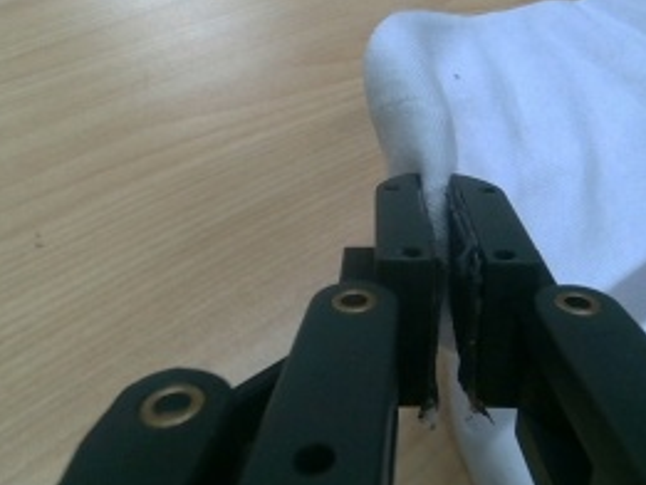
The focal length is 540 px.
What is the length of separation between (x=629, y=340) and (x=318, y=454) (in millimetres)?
41

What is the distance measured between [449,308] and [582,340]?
0.04 metres

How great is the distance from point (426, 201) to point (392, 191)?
0.01m

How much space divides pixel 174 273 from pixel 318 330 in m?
0.12

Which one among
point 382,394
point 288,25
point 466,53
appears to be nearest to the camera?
point 382,394

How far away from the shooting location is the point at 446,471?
147 mm

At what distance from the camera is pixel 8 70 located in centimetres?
23.0

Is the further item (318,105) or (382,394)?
(318,105)

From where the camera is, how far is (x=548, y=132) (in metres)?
0.14

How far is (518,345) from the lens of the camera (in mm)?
81

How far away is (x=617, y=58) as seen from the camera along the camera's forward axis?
0.16 m

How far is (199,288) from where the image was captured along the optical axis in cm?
17.9

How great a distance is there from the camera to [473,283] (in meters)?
0.09

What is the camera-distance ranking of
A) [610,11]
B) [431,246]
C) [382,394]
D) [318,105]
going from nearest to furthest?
[382,394] < [431,246] < [610,11] < [318,105]

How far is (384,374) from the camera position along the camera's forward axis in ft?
0.21

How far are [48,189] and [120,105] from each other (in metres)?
0.04

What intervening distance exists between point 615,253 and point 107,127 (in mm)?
183

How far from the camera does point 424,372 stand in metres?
0.09

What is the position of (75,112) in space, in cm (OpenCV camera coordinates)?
(-9.3, -5.0, 21.8)

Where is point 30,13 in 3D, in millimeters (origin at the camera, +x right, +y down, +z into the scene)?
(-125, -99, 248)

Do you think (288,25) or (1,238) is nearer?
(1,238)

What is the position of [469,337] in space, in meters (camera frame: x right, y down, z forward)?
(0.025, 0.016, 0.087)

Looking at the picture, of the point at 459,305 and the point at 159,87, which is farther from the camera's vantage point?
the point at 159,87
